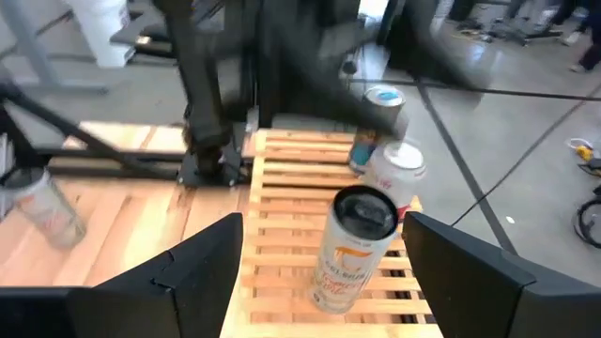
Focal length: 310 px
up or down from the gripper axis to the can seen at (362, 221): down
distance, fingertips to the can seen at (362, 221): 14.2 centimeters
